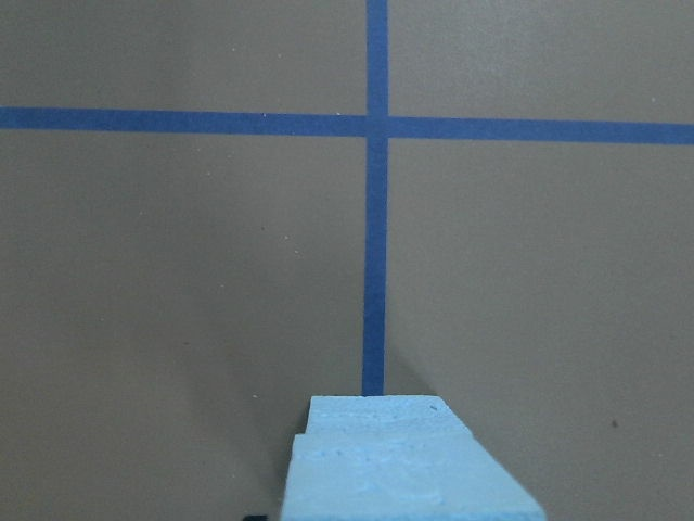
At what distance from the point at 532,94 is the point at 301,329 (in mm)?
153

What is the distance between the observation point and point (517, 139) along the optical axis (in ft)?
0.770

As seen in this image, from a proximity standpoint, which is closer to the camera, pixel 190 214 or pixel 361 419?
pixel 361 419

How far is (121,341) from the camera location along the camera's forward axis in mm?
227

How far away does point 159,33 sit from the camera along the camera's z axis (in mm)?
230

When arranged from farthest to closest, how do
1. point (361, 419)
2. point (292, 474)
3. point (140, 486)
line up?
1. point (140, 486)
2. point (361, 419)
3. point (292, 474)

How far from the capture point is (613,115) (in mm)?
236

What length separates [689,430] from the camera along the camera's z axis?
23.5cm

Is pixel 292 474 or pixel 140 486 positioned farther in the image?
pixel 140 486

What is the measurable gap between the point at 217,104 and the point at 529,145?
14.6 cm

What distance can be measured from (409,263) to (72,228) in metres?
0.154

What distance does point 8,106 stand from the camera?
0.227 meters

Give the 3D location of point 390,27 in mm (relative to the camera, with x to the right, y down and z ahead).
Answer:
(20, -109, 234)

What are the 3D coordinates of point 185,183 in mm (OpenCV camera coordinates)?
(-73, -36, 229)

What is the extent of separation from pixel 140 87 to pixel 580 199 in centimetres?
21.0

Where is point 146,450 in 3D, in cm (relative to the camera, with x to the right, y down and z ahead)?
(-9.0, 8.5, 22.6)

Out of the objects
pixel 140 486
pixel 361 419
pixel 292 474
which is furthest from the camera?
pixel 140 486

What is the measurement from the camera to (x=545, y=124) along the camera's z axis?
0.235 meters

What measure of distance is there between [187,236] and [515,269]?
0.152 m

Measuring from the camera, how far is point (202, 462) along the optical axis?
0.227m

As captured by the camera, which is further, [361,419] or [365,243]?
[365,243]

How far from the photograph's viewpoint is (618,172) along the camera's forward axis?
236mm
